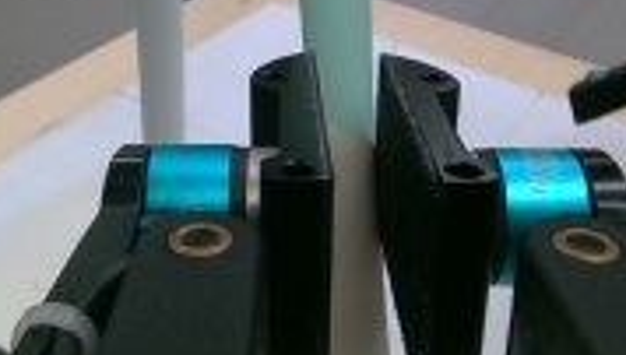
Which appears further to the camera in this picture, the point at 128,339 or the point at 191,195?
the point at 191,195

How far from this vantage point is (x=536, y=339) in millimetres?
72

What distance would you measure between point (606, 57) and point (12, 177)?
1.868 m

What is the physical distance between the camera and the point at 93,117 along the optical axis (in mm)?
544

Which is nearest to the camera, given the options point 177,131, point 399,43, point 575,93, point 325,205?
point 325,205

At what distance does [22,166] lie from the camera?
0.494 m

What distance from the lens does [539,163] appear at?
8.6 cm

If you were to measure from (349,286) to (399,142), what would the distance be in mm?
21

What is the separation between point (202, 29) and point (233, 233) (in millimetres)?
621

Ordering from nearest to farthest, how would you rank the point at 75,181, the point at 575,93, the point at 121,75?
the point at 575,93, the point at 75,181, the point at 121,75

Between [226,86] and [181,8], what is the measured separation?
303mm

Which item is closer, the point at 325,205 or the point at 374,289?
the point at 325,205

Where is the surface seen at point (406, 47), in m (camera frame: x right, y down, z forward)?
(0.082, -0.116, 0.672)

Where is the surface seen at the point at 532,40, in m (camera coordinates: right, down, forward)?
(0.600, -0.379, 2.090)

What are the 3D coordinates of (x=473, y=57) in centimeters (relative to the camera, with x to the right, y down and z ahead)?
(13.9, -10.5, 66.4)

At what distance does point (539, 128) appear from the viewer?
558 mm

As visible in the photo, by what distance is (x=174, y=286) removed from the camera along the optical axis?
0.210 feet

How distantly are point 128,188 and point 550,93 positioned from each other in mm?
579

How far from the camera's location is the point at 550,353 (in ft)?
0.224

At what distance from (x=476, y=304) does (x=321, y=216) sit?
0.065 ft

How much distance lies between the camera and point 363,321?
0.103 meters

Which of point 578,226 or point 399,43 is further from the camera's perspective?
point 399,43

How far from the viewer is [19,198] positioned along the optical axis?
1.532ft
